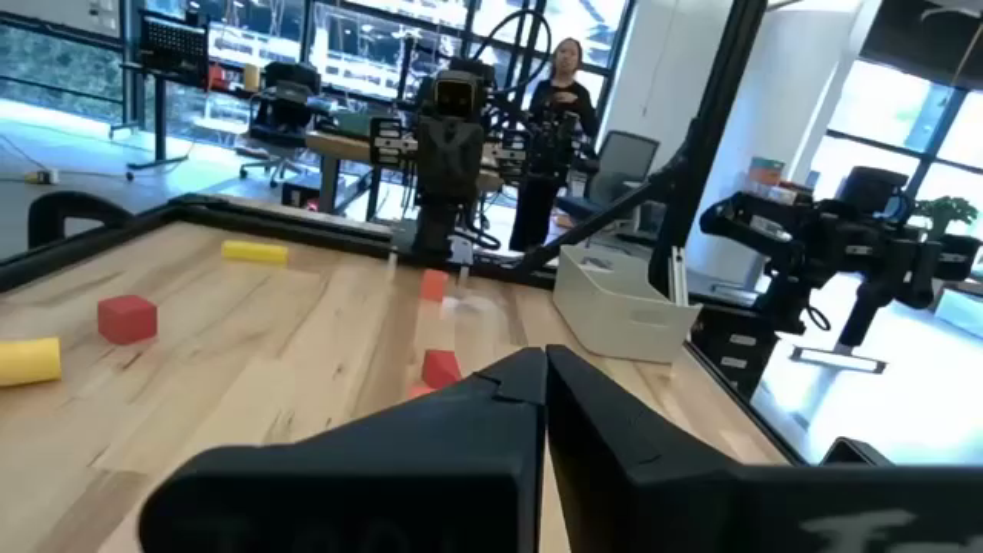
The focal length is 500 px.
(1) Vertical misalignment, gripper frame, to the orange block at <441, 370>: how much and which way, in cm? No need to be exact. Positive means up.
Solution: -17
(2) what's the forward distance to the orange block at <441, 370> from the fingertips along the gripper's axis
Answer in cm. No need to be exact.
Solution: 30
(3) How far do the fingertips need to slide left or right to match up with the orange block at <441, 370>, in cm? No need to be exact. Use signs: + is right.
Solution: -6
